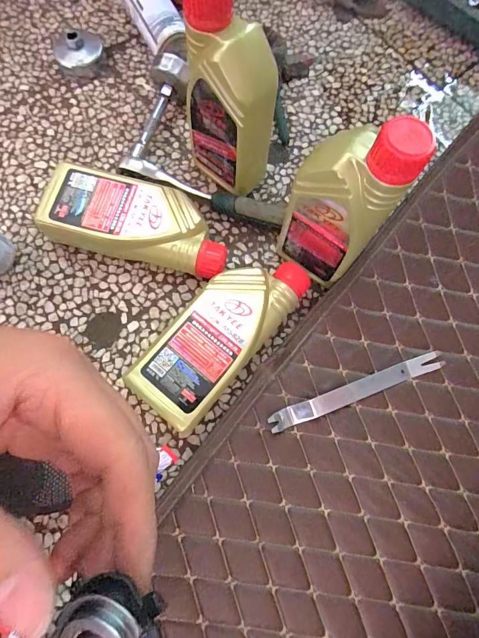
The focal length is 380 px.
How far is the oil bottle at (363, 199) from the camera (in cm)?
40.7
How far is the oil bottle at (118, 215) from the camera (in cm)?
49.6
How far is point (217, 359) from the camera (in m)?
0.43
